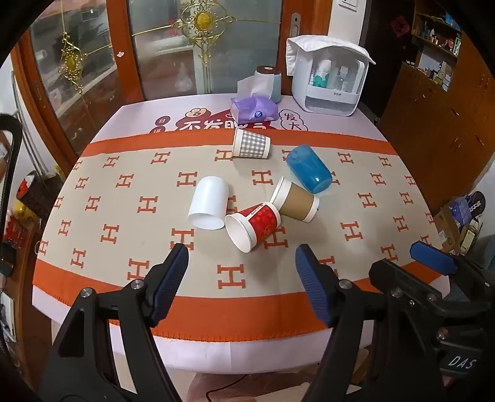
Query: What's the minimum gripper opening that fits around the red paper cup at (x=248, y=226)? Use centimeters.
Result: about 6.1 centimeters
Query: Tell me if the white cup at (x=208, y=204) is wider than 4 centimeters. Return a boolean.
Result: true
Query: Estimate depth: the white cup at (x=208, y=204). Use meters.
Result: about 0.332 meters
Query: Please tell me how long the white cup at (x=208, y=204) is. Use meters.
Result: about 0.104 meters
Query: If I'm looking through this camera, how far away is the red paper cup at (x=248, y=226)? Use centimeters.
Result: about 29.6 centimeters
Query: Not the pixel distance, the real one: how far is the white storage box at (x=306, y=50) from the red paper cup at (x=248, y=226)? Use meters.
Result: about 0.566 meters
